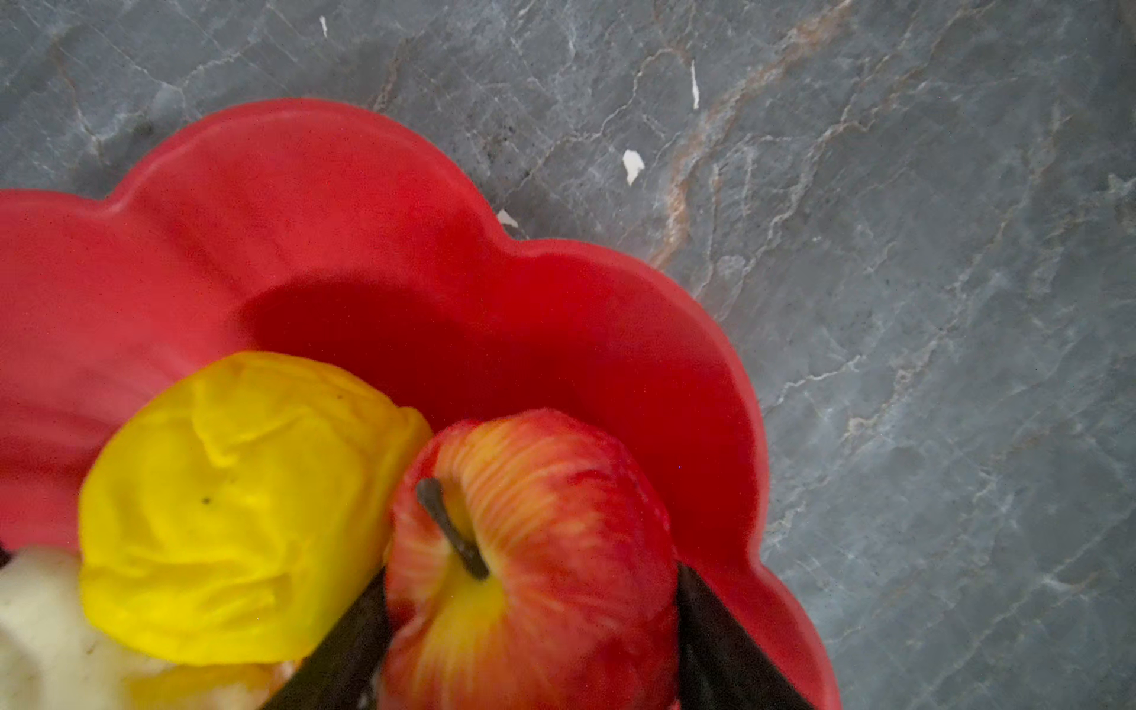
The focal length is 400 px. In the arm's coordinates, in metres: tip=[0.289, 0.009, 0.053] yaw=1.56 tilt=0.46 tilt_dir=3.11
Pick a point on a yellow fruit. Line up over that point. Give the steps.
Yellow fruit: pixel (234, 499)
Spot straight below the gripper: (539, 581)
Gap right in the picture: about -0.060 m
Gap up in the picture: about 0.023 m
Picture right, in the arm's axes = (cos(yaw), sin(yaw)) = (cos(1.56), sin(1.56)) = (0.011, 1.000)
Picture up, in the arm's axes = (-sin(yaw), cos(yaw)) = (-1.000, 0.011)
Move = gap right * picture right + gap up * picture up = -0.060 * (0.011, 1.000) + 0.023 * (-1.000, 0.011) = (-0.024, -0.060) m
Goal = tip + move = (0.289, 0.009) + (-0.024, -0.060) = (0.265, -0.051) m
Length of the move = sqrt((-0.024)^2 + (-0.060)^2) = 0.065 m
Lined up already (within 0.02 m)? 0.065 >= 0.02, so no
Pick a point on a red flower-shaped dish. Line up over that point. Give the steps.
Red flower-shaped dish: pixel (297, 232)
Spot straight below the gripper: (539, 581)
Gap right in the picture: about -0.061 m
Gap up in the picture: about 0.079 m
Picture right, in the arm's axes = (cos(yaw), sin(yaw)) = (cos(1.56), sin(1.56)) = (0.011, 1.000)
Picture up, in the arm's axes = (-sin(yaw), cos(yaw)) = (-1.000, 0.011)
Move = gap right * picture right + gap up * picture up = -0.061 * (0.011, 1.000) + 0.079 * (-1.000, 0.011) = (-0.080, -0.060) m
Goal = tip + move = (0.289, 0.009) + (-0.080, -0.060) = (0.209, -0.051) m
Length of the move = sqrt((-0.080)^2 + (-0.060)^2) = 0.100 m
Lined up already (within 0.02 m)? 0.100 >= 0.02, so no
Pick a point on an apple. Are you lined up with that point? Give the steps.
Apple: pixel (534, 568)
Spot straight below the gripper: (539, 581)
Gap right in the picture: about 0.000 m
Gap up in the picture: about 0.015 m
Picture right, in the arm's axes = (cos(yaw), sin(yaw)) = (cos(1.56), sin(1.56)) = (0.011, 1.000)
Picture up, in the arm's axes = (-sin(yaw), cos(yaw)) = (-1.000, 0.011)
Move = gap right * picture right + gap up * picture up = 0.000 * (0.011, 1.000) + 0.015 * (-1.000, 0.011) = (-0.015, 0.000) m
Goal = tip + move = (0.289, 0.009) + (-0.015, 0.000) = (0.274, 0.009) m
Length of the move = sqrt((-0.015)^2 + 0.000^2) = 0.015 m
Lined up (within 0.02 m)? 0.015 < 0.02, so yes
